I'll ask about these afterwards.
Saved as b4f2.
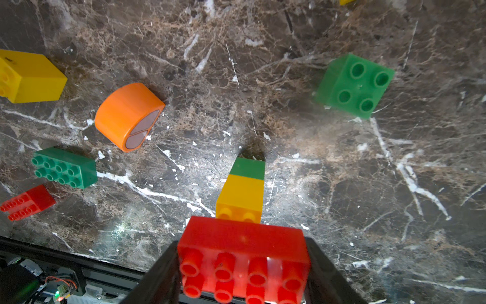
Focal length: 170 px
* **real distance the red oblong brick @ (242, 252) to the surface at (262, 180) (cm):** 7.3
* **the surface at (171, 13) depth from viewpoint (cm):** 15.2
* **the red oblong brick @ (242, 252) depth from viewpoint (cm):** 8.0
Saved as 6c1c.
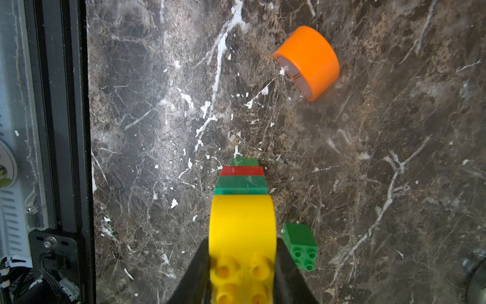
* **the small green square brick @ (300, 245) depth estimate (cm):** 19.6
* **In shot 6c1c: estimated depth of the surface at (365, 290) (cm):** 25.5
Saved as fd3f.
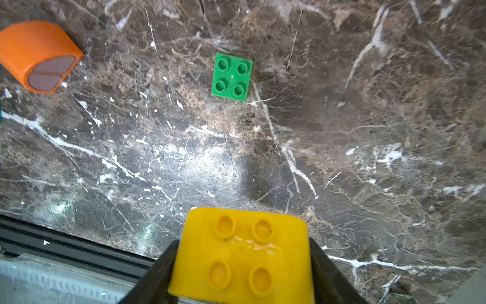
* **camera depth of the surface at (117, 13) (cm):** 16.9
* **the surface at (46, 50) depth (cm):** 15.7
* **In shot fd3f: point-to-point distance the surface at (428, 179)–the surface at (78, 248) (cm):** 51.2
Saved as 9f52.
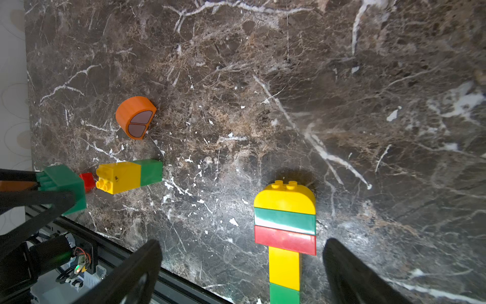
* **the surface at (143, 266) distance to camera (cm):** 8.0
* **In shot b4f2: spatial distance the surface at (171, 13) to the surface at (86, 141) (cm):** 17.6
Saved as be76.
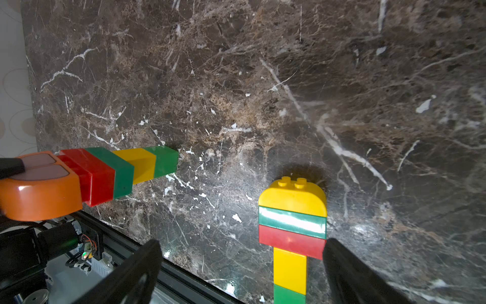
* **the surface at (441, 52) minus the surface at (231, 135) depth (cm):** -8.7
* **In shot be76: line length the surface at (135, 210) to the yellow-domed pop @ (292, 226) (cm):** 30.3
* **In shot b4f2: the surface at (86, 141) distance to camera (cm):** 21.1
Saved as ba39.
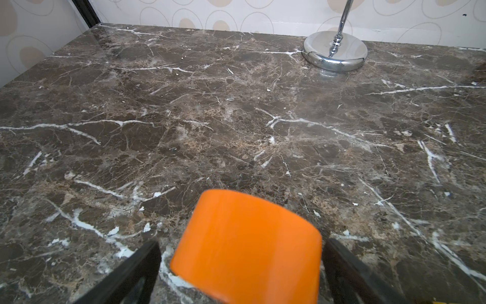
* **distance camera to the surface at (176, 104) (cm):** 32.5
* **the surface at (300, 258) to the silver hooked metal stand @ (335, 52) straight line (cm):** 44.7
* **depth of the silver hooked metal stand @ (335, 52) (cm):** 38.5
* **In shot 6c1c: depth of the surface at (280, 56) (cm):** 16.6
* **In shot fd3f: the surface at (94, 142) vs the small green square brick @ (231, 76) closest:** small green square brick @ (231, 76)
